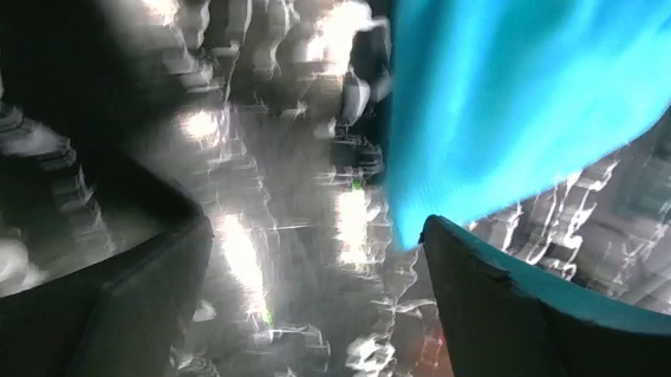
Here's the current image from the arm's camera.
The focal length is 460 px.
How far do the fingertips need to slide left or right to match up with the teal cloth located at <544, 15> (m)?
0.073m right

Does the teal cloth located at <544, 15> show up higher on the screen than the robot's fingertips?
yes

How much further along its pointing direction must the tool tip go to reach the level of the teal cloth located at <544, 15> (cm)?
4.6cm

